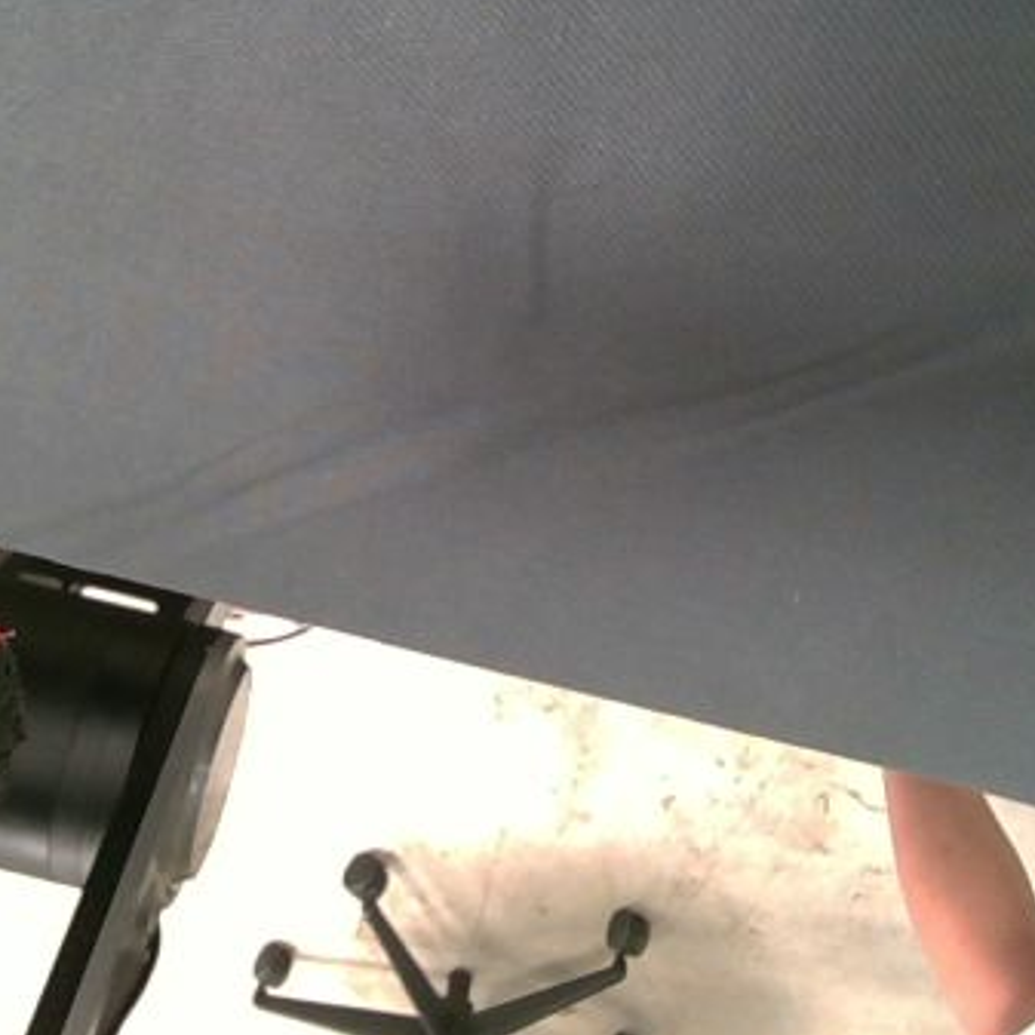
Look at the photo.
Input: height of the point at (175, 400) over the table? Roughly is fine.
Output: Its height is 0 mm.
